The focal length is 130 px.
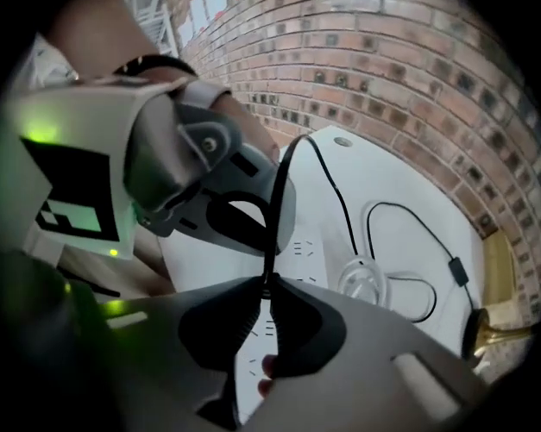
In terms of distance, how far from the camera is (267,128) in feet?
2.111

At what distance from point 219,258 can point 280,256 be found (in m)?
0.092

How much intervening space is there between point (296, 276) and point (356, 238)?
11.5 centimetres

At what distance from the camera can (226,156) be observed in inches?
2.76

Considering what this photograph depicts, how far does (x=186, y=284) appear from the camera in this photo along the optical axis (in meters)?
0.160

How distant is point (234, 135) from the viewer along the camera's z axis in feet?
0.199

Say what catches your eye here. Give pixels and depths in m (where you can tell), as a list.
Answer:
- power strip (308,252): 0.154 m
- brick wall (382,63)

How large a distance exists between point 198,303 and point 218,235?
8.0cm

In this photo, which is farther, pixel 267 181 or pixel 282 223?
pixel 282 223

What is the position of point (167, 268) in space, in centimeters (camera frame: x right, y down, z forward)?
(-17.0, 8.9, 17.3)

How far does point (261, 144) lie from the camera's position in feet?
0.264

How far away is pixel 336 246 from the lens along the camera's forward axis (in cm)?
17.4

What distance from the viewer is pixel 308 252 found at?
0.154 metres

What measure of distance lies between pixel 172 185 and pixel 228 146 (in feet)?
0.114

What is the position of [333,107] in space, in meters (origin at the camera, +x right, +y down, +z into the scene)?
(0.214, -0.365, 0.334)

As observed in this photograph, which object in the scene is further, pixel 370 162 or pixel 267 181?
pixel 370 162

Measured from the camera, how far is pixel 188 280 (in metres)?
0.163

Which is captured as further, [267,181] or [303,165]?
[303,165]
